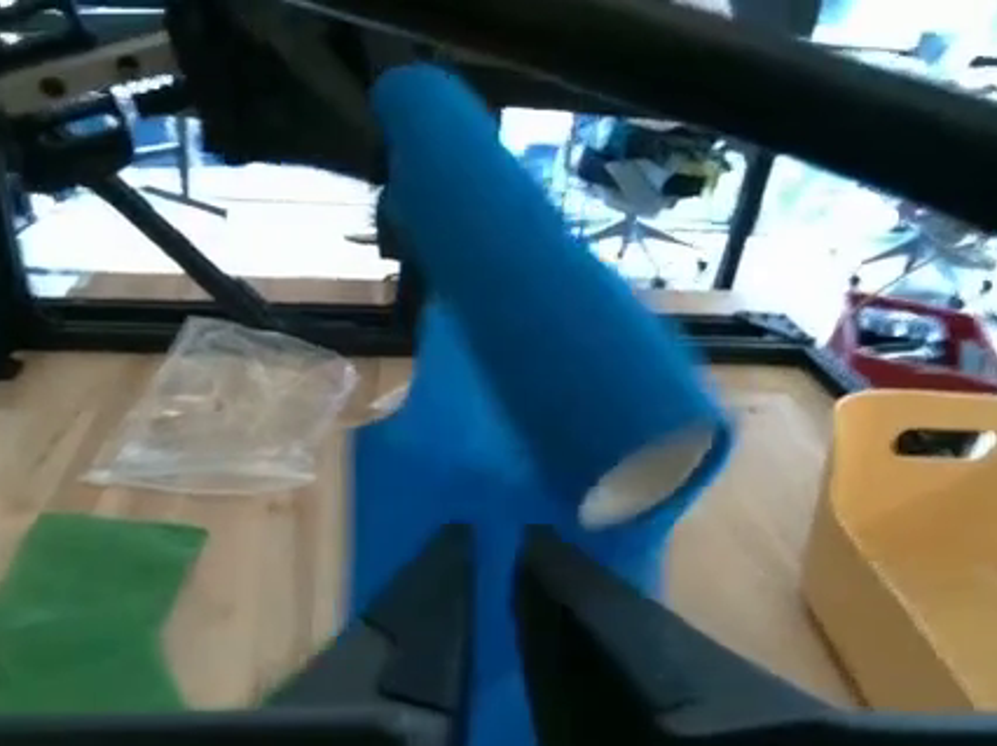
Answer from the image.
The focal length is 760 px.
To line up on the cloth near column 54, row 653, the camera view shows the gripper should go down.
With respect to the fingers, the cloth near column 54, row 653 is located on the left.
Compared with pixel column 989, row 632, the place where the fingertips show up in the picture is higher.
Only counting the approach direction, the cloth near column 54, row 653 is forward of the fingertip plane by 21 cm.
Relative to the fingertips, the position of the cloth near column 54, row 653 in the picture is lower.
